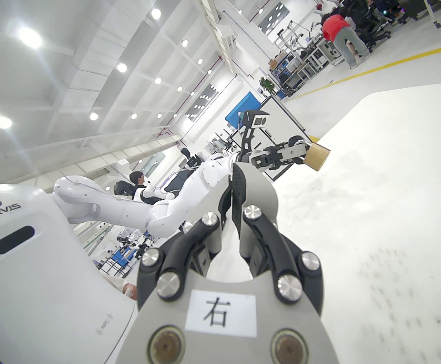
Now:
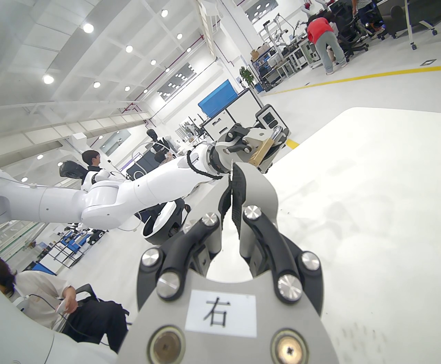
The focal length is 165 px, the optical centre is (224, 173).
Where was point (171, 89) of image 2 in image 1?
[197, 110]
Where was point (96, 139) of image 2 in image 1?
[137, 163]
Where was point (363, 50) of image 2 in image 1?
[386, 37]
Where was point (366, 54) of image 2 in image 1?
[389, 41]
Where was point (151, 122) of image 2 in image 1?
[182, 143]
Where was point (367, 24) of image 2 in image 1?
[385, 11]
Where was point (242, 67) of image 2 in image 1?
[262, 78]
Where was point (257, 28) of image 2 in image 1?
[272, 38]
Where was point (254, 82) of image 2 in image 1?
[275, 90]
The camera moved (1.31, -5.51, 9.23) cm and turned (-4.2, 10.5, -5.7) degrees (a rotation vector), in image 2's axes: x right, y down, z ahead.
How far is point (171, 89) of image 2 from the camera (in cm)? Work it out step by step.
Same point in image 1: (197, 110)
Lens distortion: small
With the camera's turn undone = (197, 110) rotated by (4.2, -10.5, 5.7) degrees = (171, 88)
Disparity in y = 88 - 89 = -1 px, too small to triangulate
Depth by eye ≈ 598.1 cm
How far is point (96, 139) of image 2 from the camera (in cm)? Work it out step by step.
Same point in image 1: (137, 163)
Lens distortion: too large to triangulate
Depth by eye ≈ 540.4 cm
